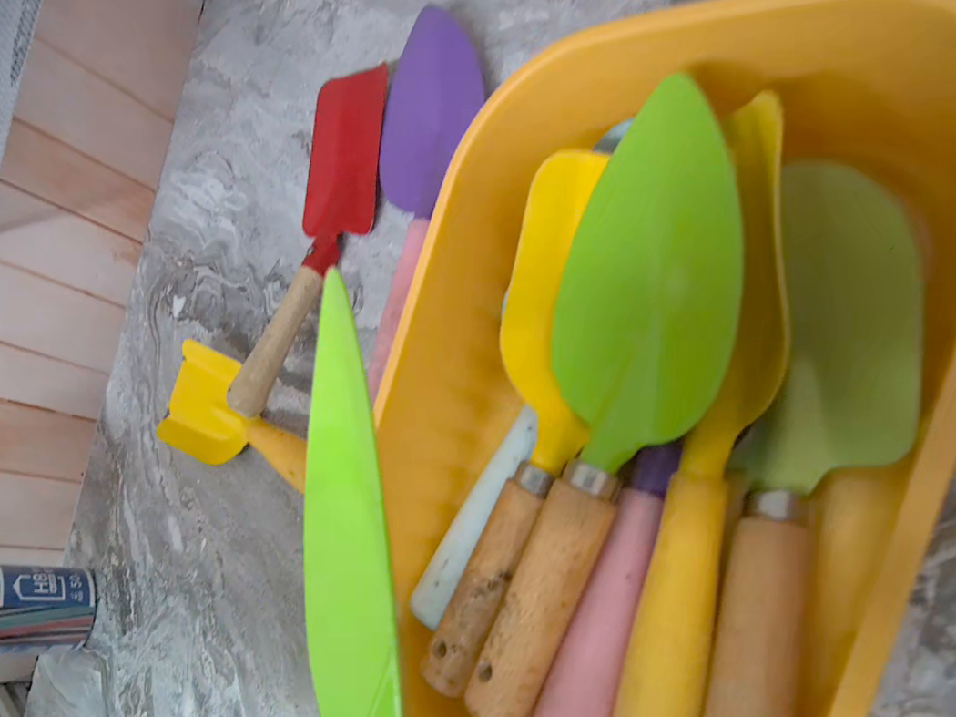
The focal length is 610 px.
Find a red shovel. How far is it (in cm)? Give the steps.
Pixel: (350, 101)
Edges: (283, 365), (373, 68)
Apparent size = sqrt((373 - 283)^2 + (365 - 68)^2) = 310 px
Actual size ≈ 17.2 cm
Depth = focal length * actual size / apparent size = 610 * 17.2 / 310 = 33.8 cm
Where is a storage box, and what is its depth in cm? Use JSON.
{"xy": [909, 71], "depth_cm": 15.8}
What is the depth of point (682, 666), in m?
0.18
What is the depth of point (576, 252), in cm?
21.6
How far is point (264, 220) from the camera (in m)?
0.44
